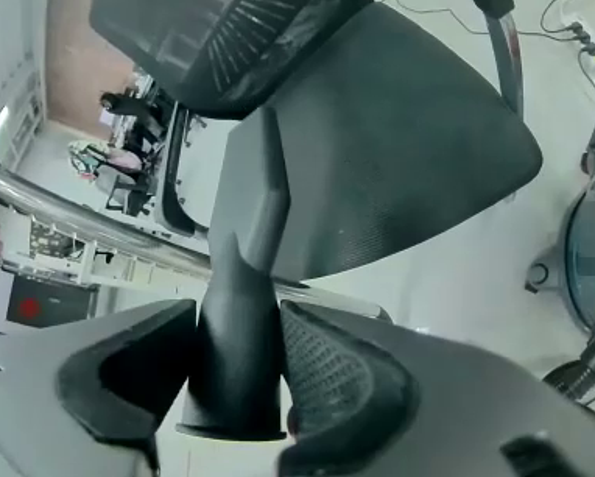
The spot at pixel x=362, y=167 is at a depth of 354 mm.
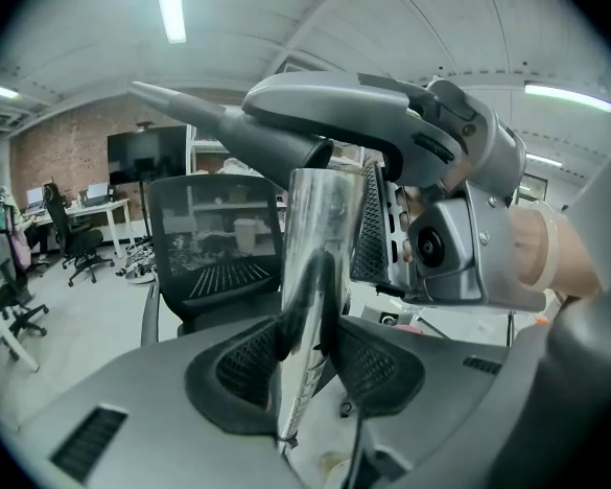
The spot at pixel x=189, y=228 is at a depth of 490 mm.
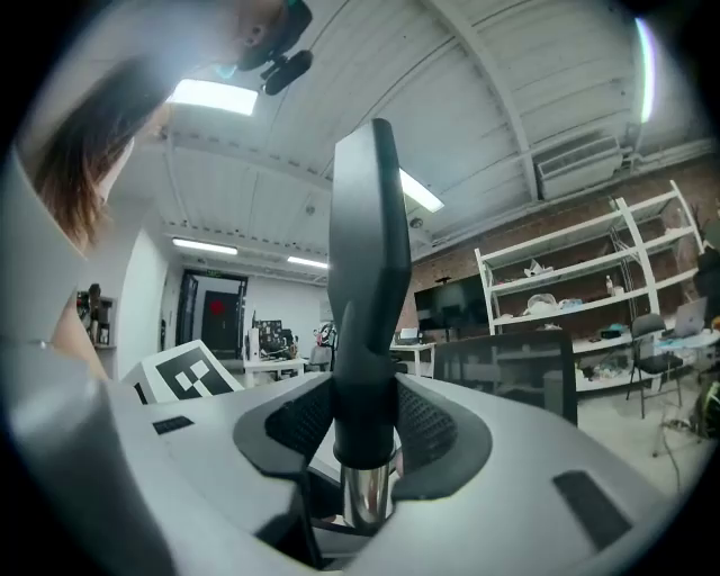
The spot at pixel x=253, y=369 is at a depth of 1356 mm.
